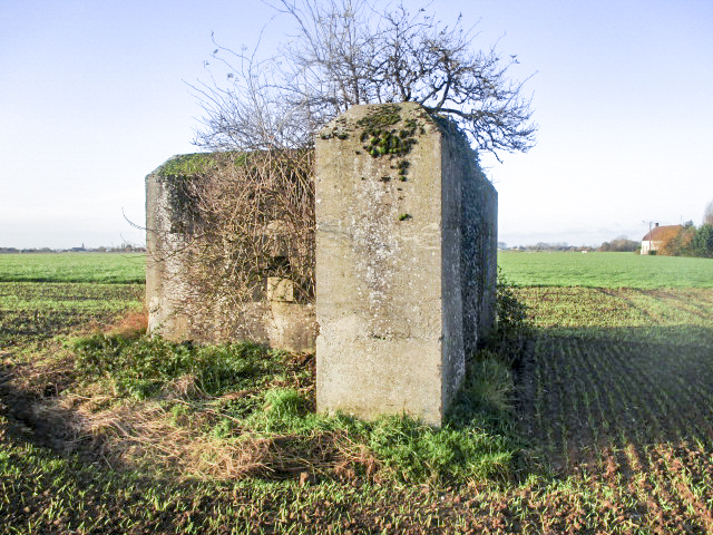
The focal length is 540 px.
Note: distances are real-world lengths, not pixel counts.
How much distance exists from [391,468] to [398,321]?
1.29 m

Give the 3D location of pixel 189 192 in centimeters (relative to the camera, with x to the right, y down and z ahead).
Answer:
(-243, -110, 785)

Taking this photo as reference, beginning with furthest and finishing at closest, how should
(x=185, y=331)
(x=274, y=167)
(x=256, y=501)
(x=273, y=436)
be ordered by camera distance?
(x=185, y=331) > (x=274, y=167) > (x=273, y=436) > (x=256, y=501)

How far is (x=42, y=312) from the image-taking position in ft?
42.8

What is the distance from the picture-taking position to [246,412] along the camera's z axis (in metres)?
5.57

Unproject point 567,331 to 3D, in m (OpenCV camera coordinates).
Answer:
(4.41, 1.34, 11.22)

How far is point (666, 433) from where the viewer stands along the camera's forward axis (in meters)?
5.39

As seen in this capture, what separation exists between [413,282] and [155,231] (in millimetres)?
4734

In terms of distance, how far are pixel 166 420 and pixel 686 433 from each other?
5.24 metres

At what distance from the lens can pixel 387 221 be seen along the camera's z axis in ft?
16.4

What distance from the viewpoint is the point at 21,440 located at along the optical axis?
16.5 ft

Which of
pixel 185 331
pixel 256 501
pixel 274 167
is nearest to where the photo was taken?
pixel 256 501

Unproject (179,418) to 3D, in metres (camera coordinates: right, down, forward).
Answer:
(-1.80, 1.54, 5.48)

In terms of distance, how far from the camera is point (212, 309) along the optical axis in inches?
301

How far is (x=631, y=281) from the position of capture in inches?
1103

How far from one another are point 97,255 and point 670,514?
6611cm

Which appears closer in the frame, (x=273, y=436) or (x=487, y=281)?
(x=273, y=436)

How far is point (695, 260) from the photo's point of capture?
51750 millimetres

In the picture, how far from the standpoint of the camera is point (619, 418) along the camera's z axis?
5762mm

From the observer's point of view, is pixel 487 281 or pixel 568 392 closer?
pixel 568 392

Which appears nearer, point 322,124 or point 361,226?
point 361,226

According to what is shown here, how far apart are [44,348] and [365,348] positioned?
6495 millimetres

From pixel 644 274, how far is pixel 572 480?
33434 millimetres
